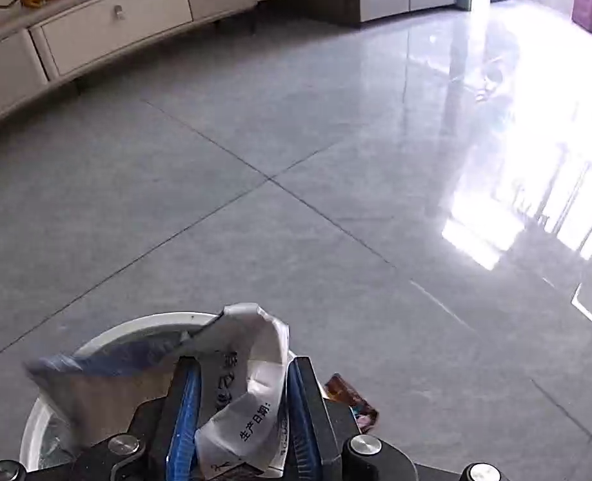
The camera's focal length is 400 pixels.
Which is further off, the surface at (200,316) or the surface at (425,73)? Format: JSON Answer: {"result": "surface at (425,73)"}
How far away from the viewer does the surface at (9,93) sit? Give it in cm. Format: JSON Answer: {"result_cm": 100.6}
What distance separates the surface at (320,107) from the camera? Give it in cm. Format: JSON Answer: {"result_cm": 105.8}
